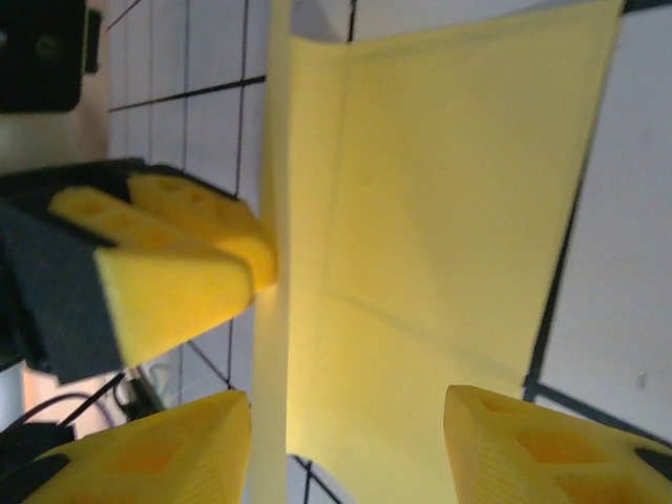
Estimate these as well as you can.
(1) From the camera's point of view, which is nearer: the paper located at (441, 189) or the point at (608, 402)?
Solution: Looking at the paper located at (441, 189) and the point at (608, 402), the camera sits closer to the point at (608, 402).
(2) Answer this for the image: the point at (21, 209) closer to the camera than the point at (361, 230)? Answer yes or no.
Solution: yes
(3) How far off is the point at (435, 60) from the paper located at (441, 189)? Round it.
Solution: The straight-line distance between the paper located at (441, 189) and the point at (435, 60) is 0.04 metres.
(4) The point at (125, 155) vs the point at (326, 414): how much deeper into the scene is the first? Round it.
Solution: How much farther the point at (125, 155) is than the point at (326, 414) from the camera: 0.29 metres.
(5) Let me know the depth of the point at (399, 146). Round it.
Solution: The point at (399, 146) sits 0.15 metres from the camera.
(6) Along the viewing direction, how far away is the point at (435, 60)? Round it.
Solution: Seen from the camera, the point at (435, 60) lies at a depth of 0.14 metres.
